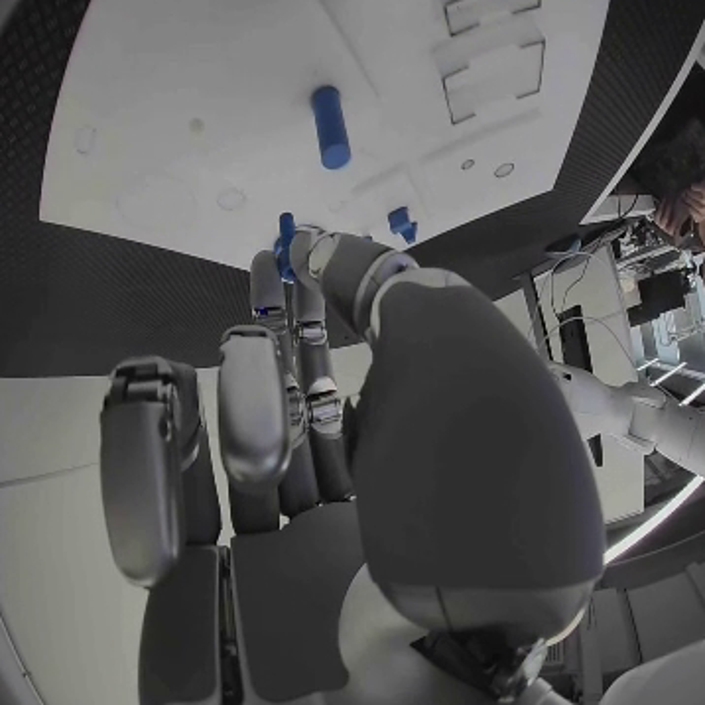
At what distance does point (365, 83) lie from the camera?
127 mm

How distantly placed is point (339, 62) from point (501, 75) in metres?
0.099

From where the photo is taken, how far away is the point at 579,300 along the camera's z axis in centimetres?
96.1

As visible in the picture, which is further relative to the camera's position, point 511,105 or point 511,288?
point 511,288

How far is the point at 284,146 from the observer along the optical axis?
157 millimetres

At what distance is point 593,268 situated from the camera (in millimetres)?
928

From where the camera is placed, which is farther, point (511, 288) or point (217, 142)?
point (511, 288)

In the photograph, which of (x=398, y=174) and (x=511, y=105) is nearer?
(x=511, y=105)

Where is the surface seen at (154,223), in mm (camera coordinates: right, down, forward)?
(-171, -88, 181)

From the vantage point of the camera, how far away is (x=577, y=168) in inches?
9.18

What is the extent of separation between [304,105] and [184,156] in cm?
8.4

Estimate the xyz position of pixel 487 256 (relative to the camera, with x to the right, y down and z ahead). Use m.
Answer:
(0.295, -0.168, 0.518)

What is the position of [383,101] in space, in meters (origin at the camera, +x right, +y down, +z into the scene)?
(0.018, -0.131, 0.141)

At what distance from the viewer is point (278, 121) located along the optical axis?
0.136 meters

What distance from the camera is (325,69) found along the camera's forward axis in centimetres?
11.2

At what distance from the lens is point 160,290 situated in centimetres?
29.6

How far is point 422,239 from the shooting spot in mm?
351

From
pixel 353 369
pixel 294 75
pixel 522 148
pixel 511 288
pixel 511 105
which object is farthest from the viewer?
pixel 353 369

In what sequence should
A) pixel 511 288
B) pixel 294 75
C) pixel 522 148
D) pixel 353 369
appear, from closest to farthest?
pixel 294 75 < pixel 522 148 < pixel 511 288 < pixel 353 369

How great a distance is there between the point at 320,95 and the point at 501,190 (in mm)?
243

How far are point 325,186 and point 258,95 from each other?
9.7cm

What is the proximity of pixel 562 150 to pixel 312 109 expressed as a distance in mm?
266

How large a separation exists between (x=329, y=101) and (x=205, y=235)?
0.551ft
